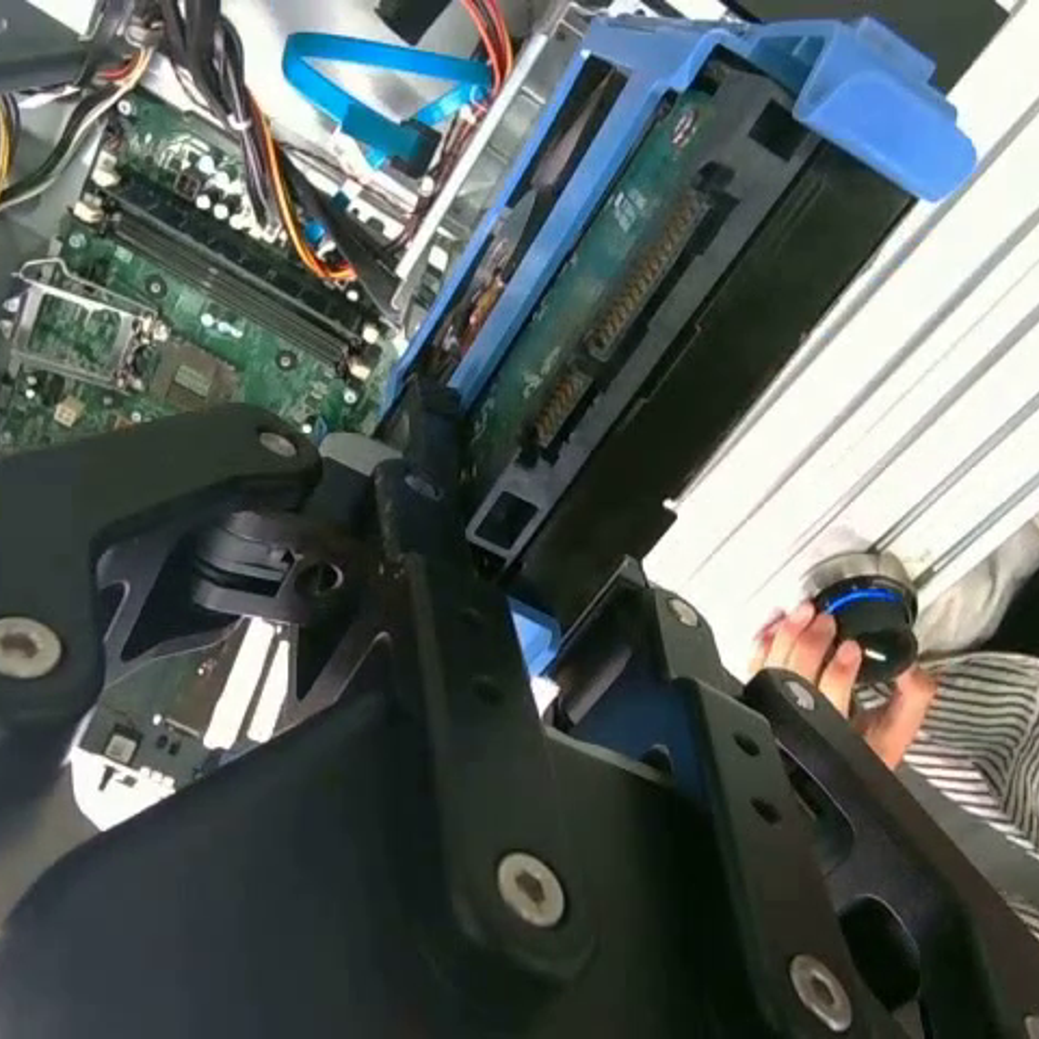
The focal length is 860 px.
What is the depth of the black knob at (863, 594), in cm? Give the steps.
Real span ≈ 7.4 cm
Opposite edges: (838, 555), (910, 666)
Apparent span = √((910 − 838)² + (666 − 555)²) = 132 px
Depth = focal length × real span / apparent span = 860 × 7.4 / 132 = 48.2 cm
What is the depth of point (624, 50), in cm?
14.6
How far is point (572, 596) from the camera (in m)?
0.129
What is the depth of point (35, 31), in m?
0.295
